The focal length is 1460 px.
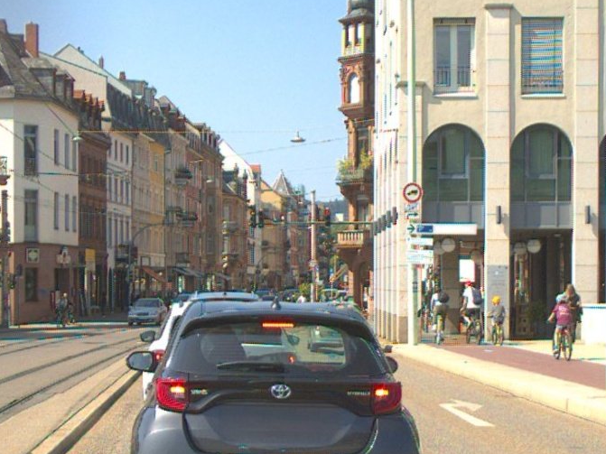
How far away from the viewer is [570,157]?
158 ft

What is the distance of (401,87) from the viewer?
47817mm

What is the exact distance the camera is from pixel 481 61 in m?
47.9

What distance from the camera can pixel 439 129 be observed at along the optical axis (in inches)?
1892

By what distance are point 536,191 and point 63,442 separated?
3550 centimetres

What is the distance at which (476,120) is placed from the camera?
47841mm

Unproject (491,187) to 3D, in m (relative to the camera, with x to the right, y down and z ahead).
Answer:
(6.12, -1.22, 47.70)

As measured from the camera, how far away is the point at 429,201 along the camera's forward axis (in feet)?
157

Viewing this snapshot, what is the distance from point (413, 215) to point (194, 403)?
36011 mm

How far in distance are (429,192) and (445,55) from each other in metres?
7.75

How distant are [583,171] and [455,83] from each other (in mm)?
7785

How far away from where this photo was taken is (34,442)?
14.3 meters

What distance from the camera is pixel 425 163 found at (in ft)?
166

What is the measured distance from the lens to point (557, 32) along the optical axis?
158 ft

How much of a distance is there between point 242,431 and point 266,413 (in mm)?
185

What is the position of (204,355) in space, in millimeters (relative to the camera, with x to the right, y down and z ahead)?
(-565, 700, 8328)

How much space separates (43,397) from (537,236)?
37.8 metres

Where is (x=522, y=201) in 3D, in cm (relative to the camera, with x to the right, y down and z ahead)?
(717, -79, 4803)
